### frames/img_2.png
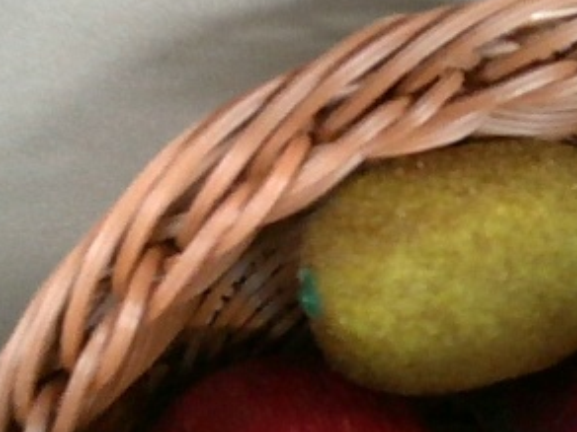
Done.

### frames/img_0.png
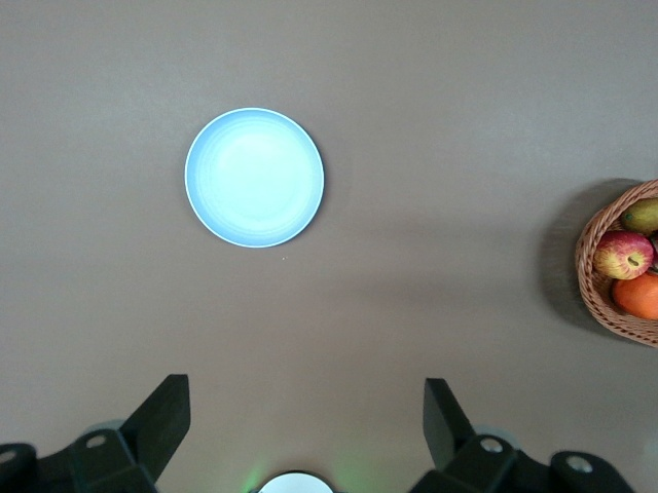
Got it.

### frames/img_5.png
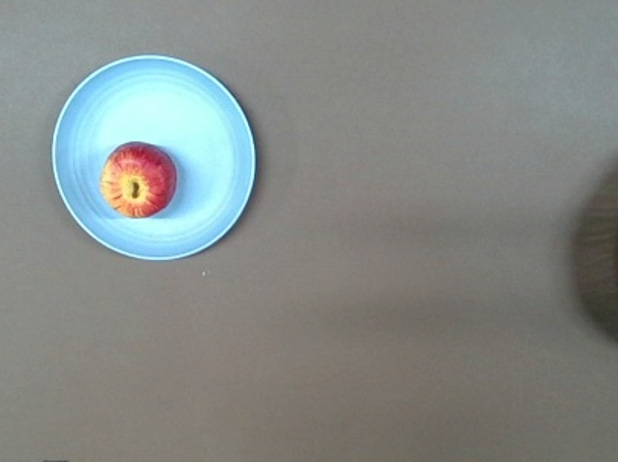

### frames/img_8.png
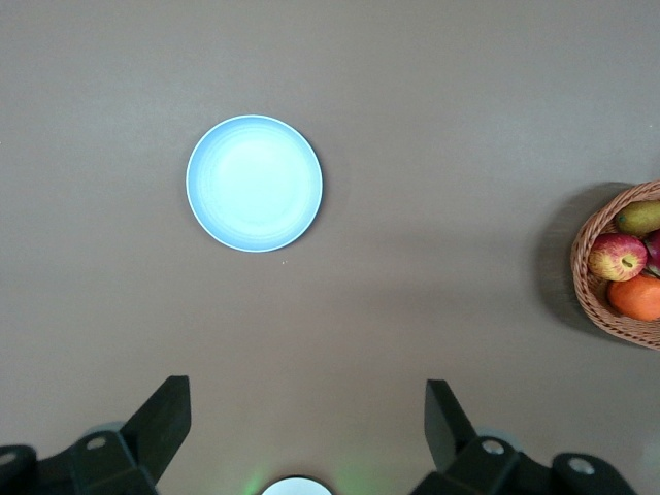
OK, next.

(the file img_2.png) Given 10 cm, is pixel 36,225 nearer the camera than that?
No.
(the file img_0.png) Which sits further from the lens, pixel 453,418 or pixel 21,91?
Pixel 21,91.
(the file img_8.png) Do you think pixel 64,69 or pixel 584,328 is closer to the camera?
Pixel 64,69.
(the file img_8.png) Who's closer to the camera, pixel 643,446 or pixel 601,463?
Pixel 601,463.
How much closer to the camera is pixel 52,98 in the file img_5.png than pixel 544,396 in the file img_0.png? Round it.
9 cm.
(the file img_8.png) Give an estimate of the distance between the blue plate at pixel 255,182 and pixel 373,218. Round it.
19 cm.
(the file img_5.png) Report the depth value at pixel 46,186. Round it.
60 cm.
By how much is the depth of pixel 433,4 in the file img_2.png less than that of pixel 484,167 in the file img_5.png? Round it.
46 cm.
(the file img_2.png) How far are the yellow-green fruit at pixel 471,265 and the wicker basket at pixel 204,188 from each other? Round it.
5 cm.
